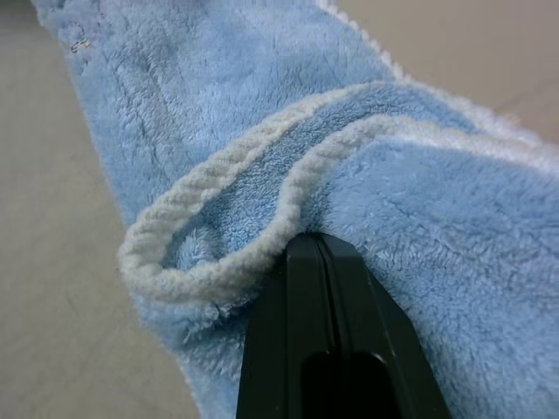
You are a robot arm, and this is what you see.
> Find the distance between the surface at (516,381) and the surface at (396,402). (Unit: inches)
approximately 1.4 inches
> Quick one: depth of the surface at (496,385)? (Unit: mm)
approximately 71 millimeters
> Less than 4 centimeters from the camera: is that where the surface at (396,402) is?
no
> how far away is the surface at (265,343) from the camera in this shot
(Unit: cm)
approximately 6.2 centimeters
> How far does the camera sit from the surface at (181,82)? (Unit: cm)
approximately 12.8 centimeters
